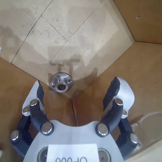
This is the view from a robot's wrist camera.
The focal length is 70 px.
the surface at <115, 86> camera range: 95 millimetres
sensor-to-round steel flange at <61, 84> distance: 198 millimetres
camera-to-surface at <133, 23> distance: 166 millimetres
